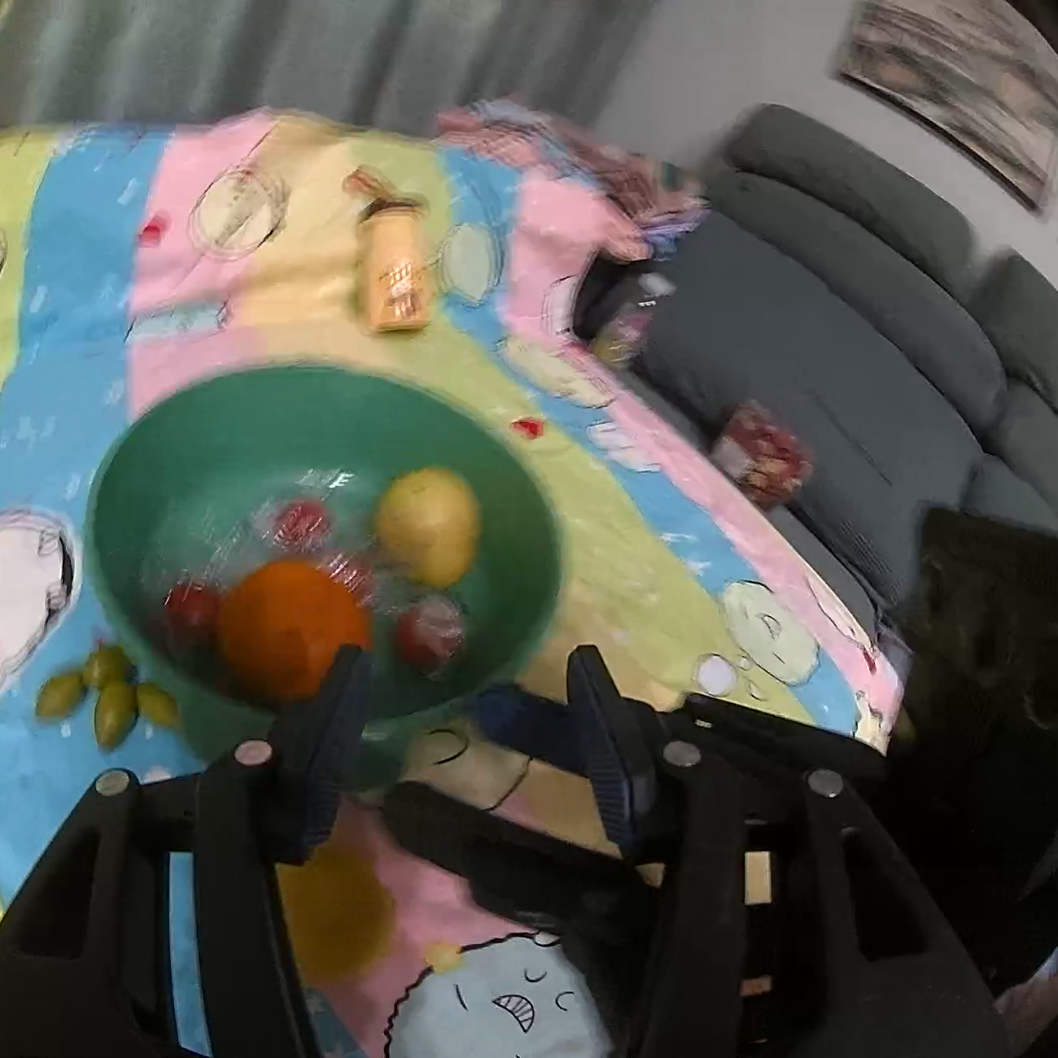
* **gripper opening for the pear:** 5.8 cm.
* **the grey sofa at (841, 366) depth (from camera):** 58.1 cm.
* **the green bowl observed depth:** 19.3 cm.
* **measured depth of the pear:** 24.7 cm.
